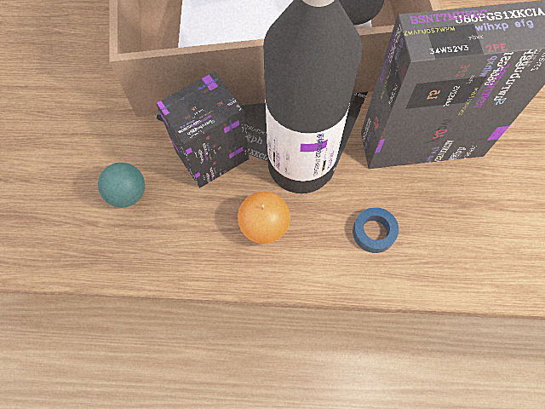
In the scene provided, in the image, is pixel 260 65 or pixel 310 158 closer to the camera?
pixel 310 158

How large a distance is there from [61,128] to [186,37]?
214 millimetres

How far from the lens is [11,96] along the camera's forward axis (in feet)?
2.278

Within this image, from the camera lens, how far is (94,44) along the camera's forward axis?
727 millimetres

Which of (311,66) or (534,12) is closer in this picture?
(311,66)

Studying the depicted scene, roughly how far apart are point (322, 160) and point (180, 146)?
0.164 metres

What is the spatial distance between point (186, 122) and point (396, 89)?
0.226 m

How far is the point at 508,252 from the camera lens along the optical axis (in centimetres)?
60.3

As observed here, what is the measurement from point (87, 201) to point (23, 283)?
0.408 ft

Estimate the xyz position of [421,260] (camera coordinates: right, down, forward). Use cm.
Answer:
(18.3, 6.9, 60.0)

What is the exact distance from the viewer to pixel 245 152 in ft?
2.073

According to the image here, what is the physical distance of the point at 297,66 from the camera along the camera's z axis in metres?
0.409

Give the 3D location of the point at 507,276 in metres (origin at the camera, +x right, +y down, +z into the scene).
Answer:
(0.284, 0.087, 0.592)

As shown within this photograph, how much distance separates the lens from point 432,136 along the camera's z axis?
1.906 feet

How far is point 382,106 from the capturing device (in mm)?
545

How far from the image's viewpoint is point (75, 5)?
2.477ft

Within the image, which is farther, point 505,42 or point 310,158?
point 310,158
